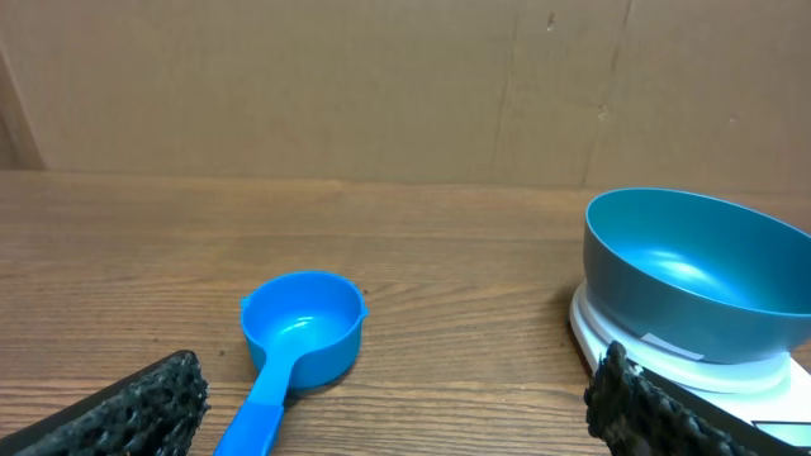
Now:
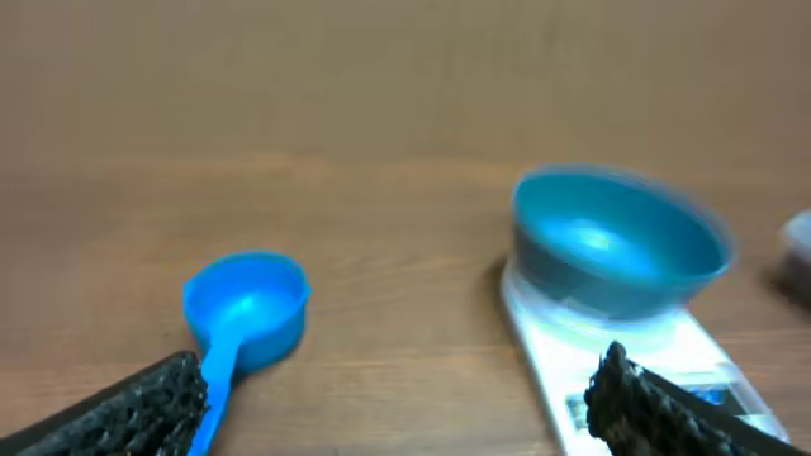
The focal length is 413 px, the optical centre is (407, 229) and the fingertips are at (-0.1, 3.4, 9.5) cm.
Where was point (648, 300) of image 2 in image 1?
[744, 337]
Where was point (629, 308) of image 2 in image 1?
[721, 344]
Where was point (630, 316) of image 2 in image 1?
[726, 358]
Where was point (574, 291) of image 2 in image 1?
[653, 320]
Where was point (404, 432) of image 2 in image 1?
out of view
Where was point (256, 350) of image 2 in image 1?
[308, 372]
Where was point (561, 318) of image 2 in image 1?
[643, 354]
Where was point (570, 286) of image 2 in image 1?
[648, 313]
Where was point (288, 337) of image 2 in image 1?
[341, 360]
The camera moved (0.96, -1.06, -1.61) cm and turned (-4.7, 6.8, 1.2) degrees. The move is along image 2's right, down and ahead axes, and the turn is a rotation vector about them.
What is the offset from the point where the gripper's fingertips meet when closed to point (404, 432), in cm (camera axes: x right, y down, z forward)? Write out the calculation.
Same point in image 1: out of view, so can't triangulate
Estimated depth ≈ 27.5 cm
Right of the camera = (x - centre x) * depth / focal length = (404 - 407) * 27.5 / 413 = -0.2 cm
Down from the camera = (y - centre y) * depth / focal length = (432 - 229) * 27.5 / 413 = 13.5 cm
From the fingertips = (right, down, depth) - fingertips = (-0.2, 13.5, 27.5) - (-0.1, 3.4, 9.5) = (-0.1, 10.1, 18.0) cm
Between the fingers? no
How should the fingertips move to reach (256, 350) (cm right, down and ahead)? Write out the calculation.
Same point in image 1: (308, 372)
Lens distortion: small
Without the rotation = (308, 372) rotated by (4.7, -6.8, -1.2) degrees = (260, 342)
Disparity in y = 342 - 350 = -8 px, too small to triangulate
Estimated depth ≈ 28.4 cm
Right of the camera = (x - centre x) * depth / focal length = (256 - 407) * 28.4 / 413 = -10.4 cm
Down from the camera = (y - centre y) * depth / focal length = (350 - 229) * 28.4 / 413 = 8.3 cm
From the fingertips = (right, down, depth) - fingertips = (-10.4, 8.3, 28.4) - (-0.1, 3.4, 9.5) = (-10.3, 4.9, 18.9) cm
Between the fingers? no
